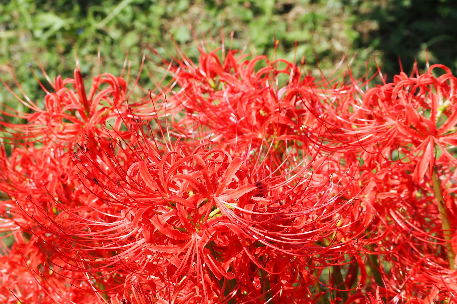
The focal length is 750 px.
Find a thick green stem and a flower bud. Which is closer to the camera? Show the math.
Thick green stem: at (443, 219), depth ≈ 69.2 cm
Flower bud: at (141, 299), depth ≈ 55.5 cm
Depths: 55.5 < 69.2
Answer: flower bud
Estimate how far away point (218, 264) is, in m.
0.57
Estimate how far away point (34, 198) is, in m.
0.69
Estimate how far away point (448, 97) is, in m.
0.69
